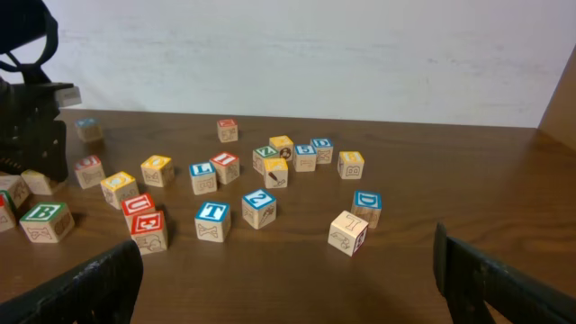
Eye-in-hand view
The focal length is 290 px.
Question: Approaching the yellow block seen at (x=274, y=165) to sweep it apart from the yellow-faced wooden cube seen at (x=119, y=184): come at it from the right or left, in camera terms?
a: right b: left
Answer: b

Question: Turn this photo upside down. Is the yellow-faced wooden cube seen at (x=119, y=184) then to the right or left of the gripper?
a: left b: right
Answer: b

